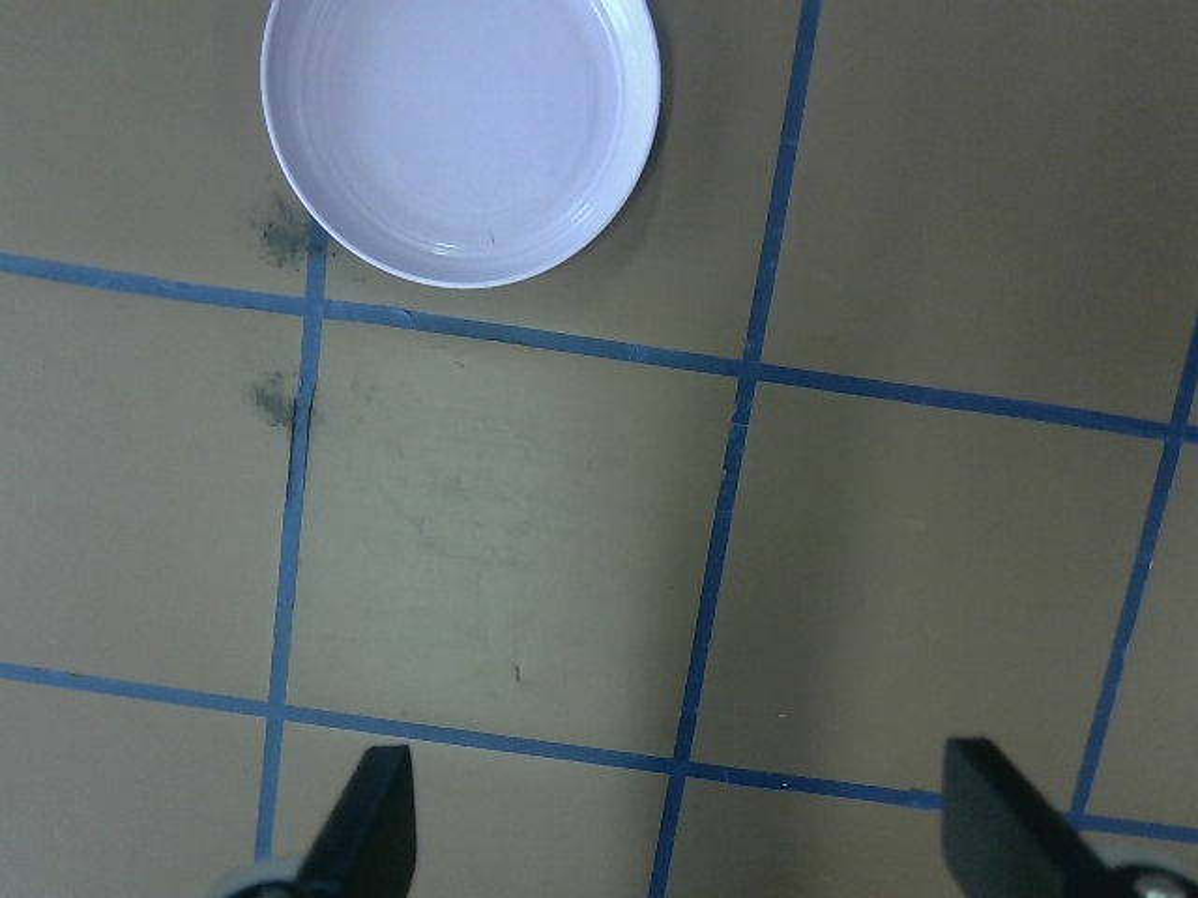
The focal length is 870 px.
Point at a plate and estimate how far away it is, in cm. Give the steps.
Position in the image: (463, 139)
Opposite edges: (272, 144), (650, 144)
Size in the image = 650 - 272 = 378 px
Real size ~ 18.9 cm
Distance = focal length * real size / size in the image = 870 * 18.9 / 378 = 43.5 cm
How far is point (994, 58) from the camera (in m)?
0.449
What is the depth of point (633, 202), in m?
0.463
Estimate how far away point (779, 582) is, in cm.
49.6
